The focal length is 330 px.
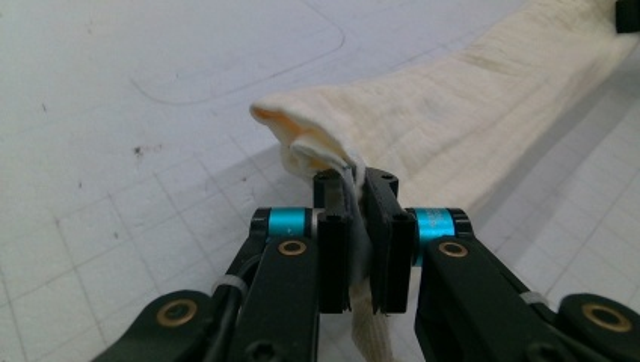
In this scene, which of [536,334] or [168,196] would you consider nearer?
[536,334]

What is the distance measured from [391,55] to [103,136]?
7.28 inches

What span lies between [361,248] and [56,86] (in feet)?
0.614

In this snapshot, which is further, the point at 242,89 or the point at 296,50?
the point at 296,50

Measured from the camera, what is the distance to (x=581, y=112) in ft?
0.712

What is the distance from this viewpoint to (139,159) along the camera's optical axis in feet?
0.500

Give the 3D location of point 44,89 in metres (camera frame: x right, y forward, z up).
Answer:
(-0.146, 0.172, 0.048)

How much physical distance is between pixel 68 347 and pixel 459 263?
122mm

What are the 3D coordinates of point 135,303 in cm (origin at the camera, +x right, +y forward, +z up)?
(-6.6, 11.5, -4.4)

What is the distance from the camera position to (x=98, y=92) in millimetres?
175

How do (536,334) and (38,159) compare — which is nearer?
(536,334)

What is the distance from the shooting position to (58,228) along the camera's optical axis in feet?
0.420

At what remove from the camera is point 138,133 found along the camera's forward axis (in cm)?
16.1

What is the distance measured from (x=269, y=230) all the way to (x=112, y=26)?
213 millimetres

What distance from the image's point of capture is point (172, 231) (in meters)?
0.133

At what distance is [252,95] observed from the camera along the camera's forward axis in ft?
0.616

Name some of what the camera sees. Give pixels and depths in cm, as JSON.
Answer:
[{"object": "cloth", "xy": [453, 113], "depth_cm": 15.4}]

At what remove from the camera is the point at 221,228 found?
0.447 ft
